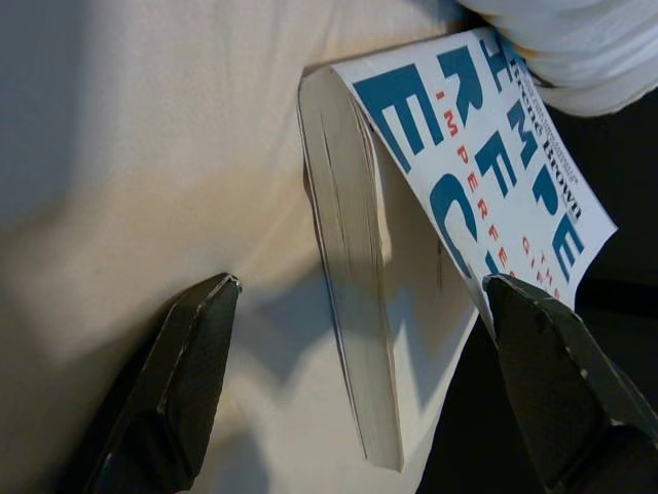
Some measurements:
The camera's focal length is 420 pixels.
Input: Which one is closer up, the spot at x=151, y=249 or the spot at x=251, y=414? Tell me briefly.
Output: Looks like the spot at x=151, y=249.
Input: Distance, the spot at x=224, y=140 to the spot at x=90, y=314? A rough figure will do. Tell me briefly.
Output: Looks like 53 mm.
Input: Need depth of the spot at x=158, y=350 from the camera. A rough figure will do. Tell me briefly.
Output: About 74 mm from the camera.
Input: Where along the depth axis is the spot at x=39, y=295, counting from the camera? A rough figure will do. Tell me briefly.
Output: 69 mm or so.
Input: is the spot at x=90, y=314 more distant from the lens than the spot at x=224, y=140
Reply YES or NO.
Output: NO.
